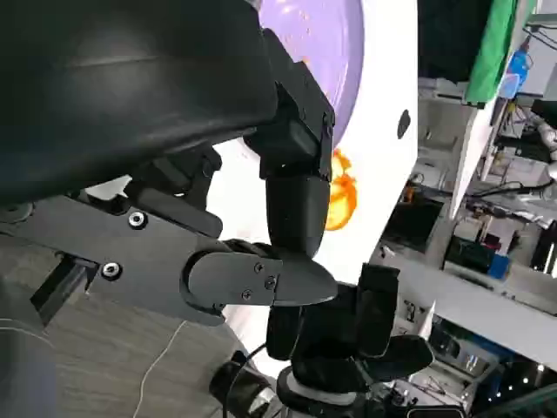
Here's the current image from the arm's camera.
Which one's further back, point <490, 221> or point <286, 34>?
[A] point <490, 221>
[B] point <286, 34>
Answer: [A]
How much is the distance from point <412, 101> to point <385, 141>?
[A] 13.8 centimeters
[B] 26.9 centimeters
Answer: [A]
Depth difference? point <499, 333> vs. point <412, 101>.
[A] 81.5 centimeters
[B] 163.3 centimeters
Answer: [B]
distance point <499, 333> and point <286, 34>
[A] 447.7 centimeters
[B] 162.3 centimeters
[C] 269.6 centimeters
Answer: [C]
